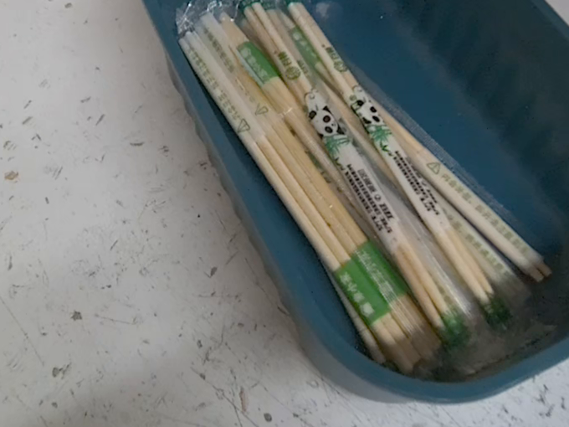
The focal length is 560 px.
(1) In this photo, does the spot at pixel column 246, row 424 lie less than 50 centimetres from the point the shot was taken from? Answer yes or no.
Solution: yes
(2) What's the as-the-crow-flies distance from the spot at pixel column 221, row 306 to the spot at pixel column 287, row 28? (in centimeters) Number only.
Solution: 15.8
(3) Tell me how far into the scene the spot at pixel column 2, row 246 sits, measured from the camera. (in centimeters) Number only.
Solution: 25.4
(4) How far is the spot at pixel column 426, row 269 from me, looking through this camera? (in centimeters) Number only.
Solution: 25.4
